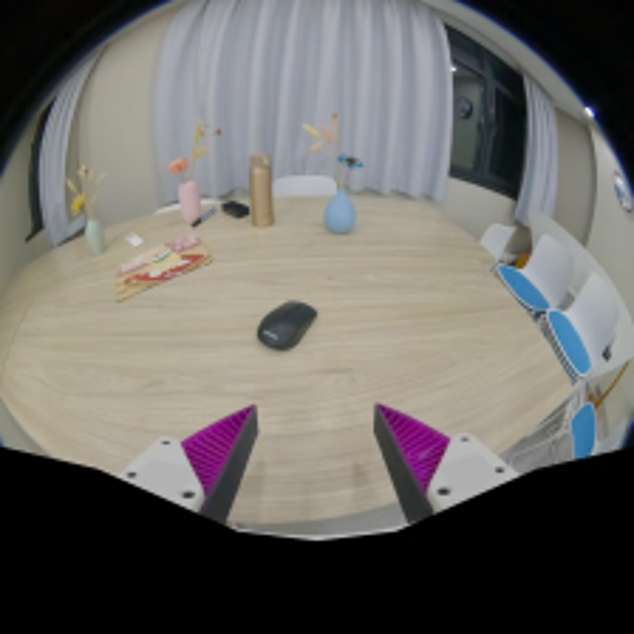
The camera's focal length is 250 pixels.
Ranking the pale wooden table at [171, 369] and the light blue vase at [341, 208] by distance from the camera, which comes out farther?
light blue vase

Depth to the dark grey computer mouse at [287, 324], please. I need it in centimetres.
35.5

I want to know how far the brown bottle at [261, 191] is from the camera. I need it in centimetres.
59.9

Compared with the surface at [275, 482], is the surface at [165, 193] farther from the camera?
Yes

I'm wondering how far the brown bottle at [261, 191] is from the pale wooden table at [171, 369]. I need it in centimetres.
50.9

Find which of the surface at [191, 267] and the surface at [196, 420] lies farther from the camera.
surface at [191, 267]

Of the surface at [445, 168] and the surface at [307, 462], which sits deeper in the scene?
surface at [445, 168]

